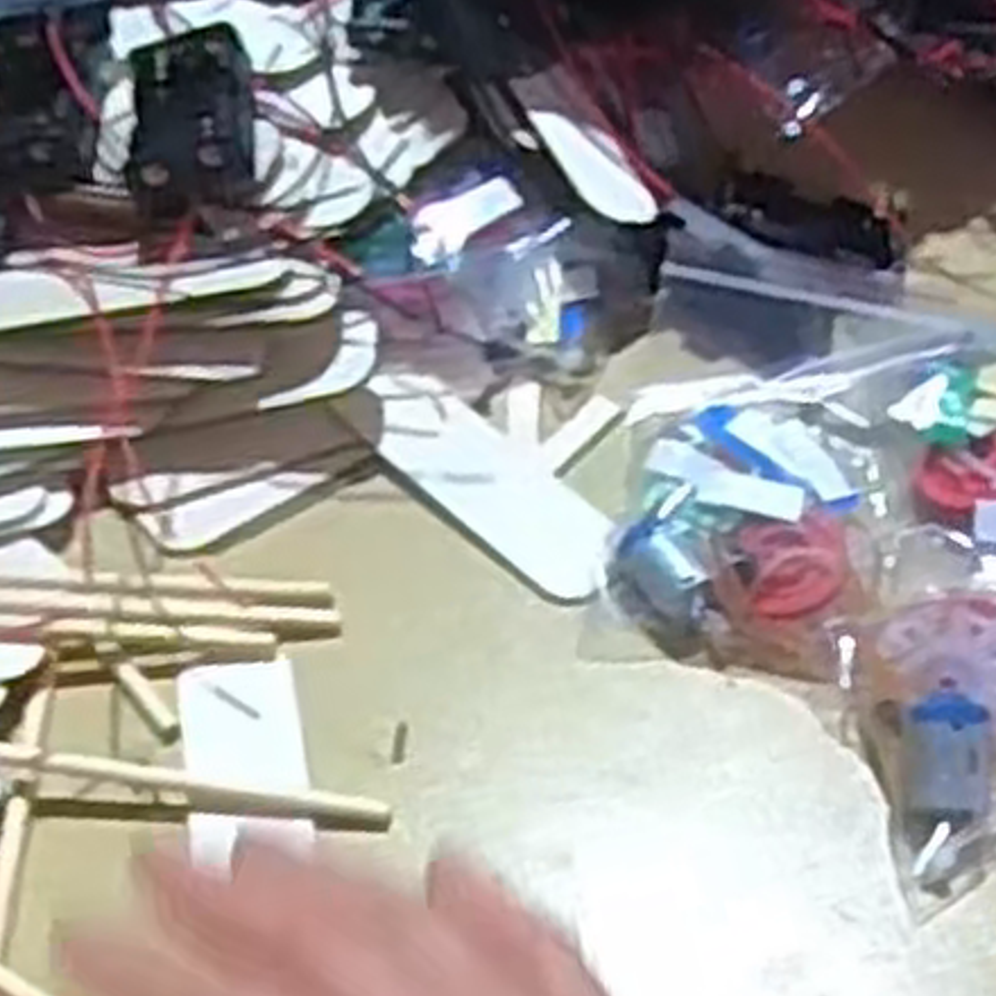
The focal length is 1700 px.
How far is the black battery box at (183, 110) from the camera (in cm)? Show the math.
Opposite edges: (193, 28), (190, 213)
True span ≈ 4.9 cm
Span in pixels = √((193 − 190)² + (213 − 28)²) = 185 px
Distance = focal length × true span / span in pixels = 1700 × 4.9 / 185 = 45.0 cm
